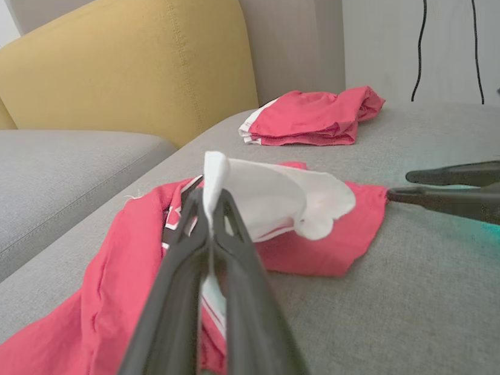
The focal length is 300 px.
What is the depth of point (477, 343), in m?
0.151
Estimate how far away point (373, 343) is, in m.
0.160
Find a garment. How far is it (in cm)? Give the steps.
Position in the image: (313, 119)
Edge pixels: (243, 122), (377, 114)
Size in the image = sqrt((377 - 243)^2 + (122 - 114)^2) = 134 px
Actual size ≈ 18.3 cm
Distance = focal length * actual size / size in the image = 300 * 18.3 / 134 = 41.0 cm
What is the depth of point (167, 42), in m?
0.635
